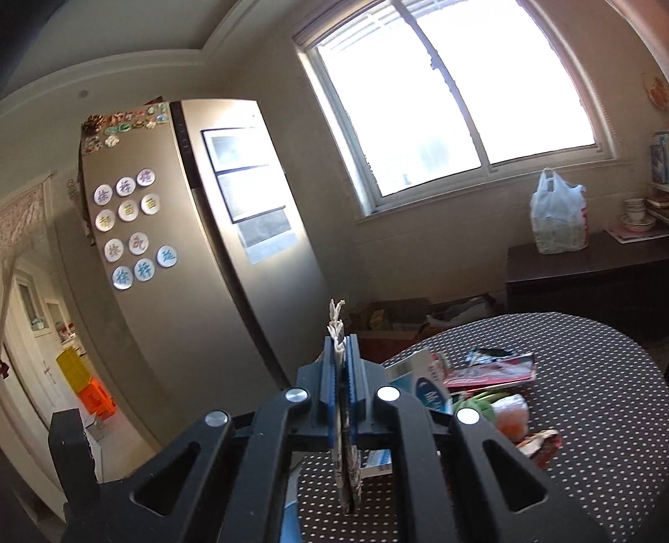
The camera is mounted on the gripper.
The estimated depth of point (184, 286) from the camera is 787 mm.
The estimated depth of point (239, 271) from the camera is 957 mm.
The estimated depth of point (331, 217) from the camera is 1594 mm.
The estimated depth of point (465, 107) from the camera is 938 mm.
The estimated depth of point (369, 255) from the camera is 1543 mm.
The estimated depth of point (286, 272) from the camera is 1128 mm.
